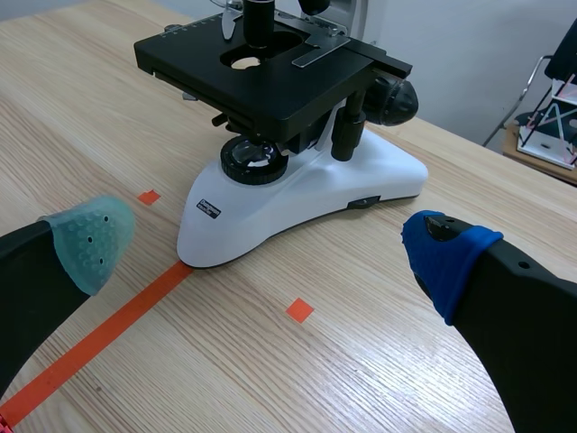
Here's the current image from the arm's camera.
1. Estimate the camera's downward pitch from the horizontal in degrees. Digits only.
49
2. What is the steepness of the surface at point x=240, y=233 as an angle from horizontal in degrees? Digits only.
76
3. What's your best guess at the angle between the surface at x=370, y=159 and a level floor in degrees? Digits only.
16
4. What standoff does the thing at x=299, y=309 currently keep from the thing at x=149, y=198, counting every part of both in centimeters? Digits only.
20
